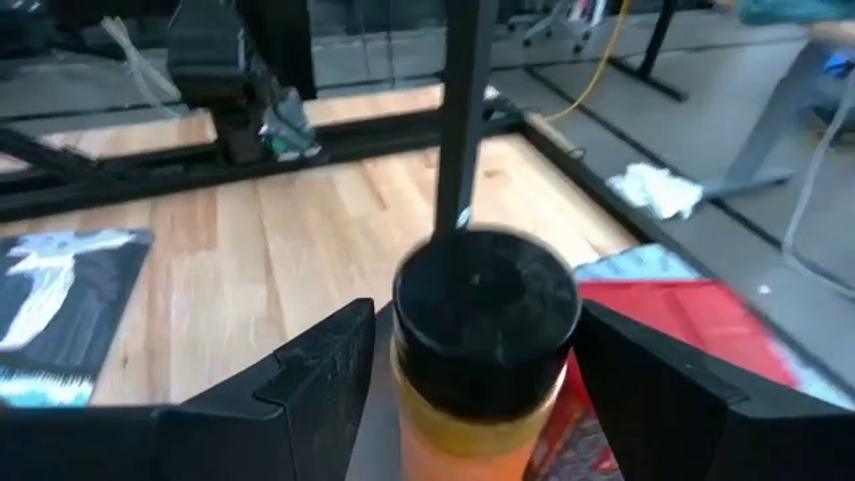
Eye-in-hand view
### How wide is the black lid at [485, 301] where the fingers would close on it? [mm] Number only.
38

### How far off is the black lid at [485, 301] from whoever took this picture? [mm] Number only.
95

